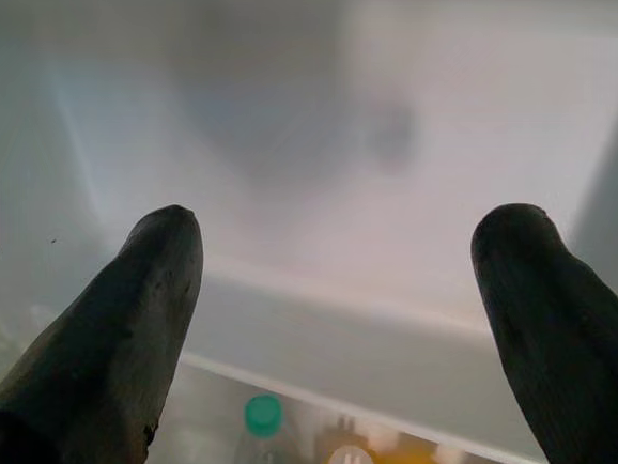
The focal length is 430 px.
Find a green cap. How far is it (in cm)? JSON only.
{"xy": [263, 408], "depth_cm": 31.7}
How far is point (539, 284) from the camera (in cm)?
7.4
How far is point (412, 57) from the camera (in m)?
0.157
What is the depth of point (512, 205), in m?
0.092
